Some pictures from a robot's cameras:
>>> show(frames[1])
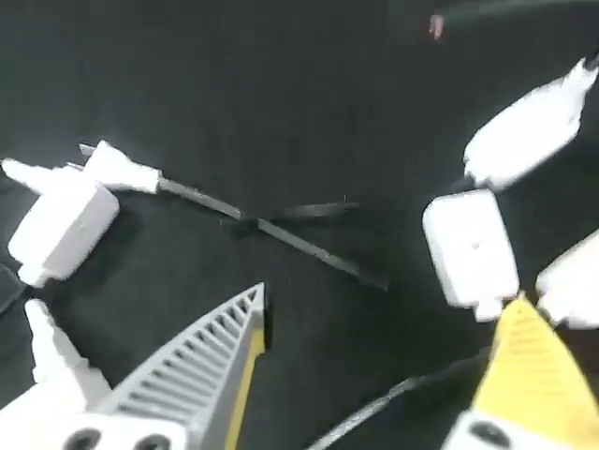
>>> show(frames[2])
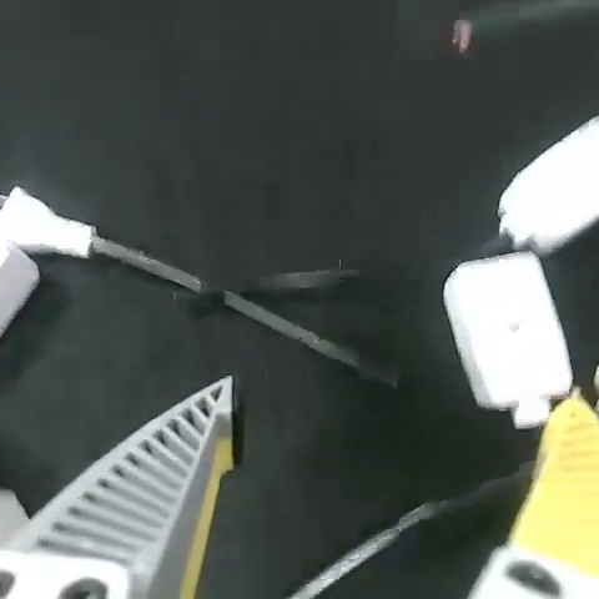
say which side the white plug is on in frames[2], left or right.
Right.
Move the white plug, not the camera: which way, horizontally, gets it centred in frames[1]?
Left.
